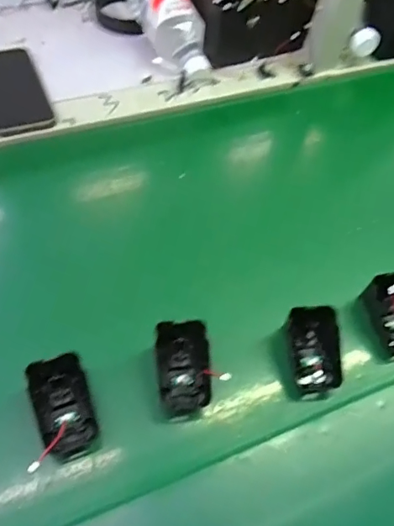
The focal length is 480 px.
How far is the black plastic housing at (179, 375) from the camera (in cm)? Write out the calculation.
Endpoints: (181, 321), (188, 415)
True size ≈ 7.7 cm
Size in pixels = sqrt((188 - 181)^2 + (415 - 321)^2) = 94 px
Distance = focal length * true size / size in pixels = 480 * 7.7 / 94 = 39.3 cm
